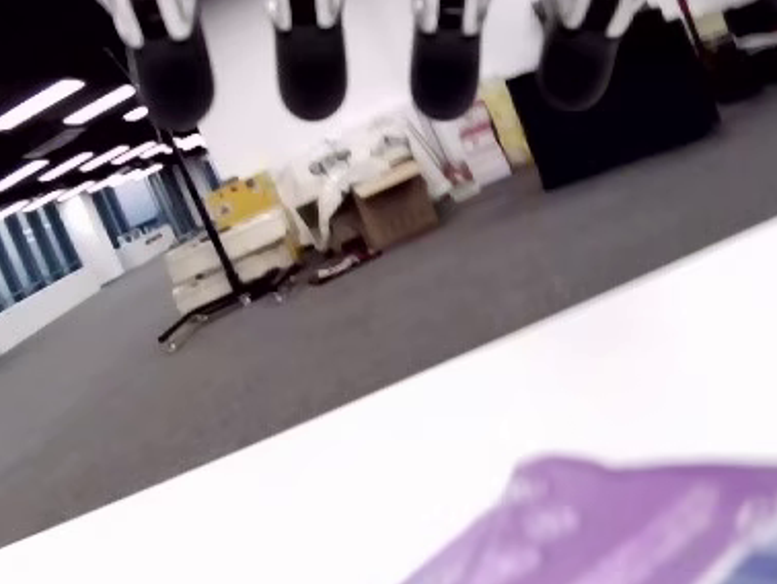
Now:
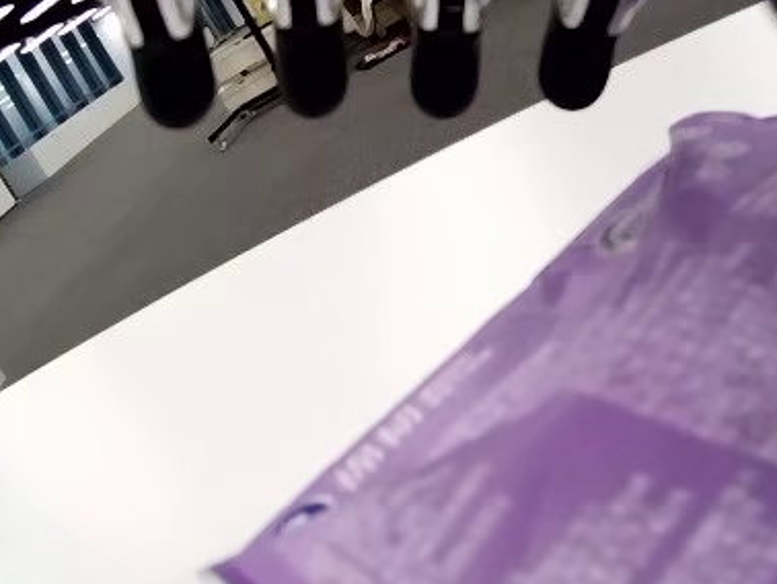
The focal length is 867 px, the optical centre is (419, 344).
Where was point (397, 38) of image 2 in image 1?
[352, 254]
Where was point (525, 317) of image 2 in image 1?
out of view
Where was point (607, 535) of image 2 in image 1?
out of view
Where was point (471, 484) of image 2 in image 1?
out of view
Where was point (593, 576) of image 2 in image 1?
out of view
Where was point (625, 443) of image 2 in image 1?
out of view
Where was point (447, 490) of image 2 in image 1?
out of view
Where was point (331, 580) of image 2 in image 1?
out of view
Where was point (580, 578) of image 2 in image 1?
out of view
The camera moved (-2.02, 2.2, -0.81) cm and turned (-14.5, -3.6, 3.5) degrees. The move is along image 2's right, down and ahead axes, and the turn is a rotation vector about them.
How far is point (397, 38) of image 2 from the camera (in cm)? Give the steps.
Same point in image 1: (352, 254)
Lens distortion: too large to triangulate
Depth by eye ≈ 534.8 cm
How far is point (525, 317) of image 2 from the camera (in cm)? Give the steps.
Same point in image 1: out of view, so can't triangulate
Depth by eye ≈ 12.2 cm
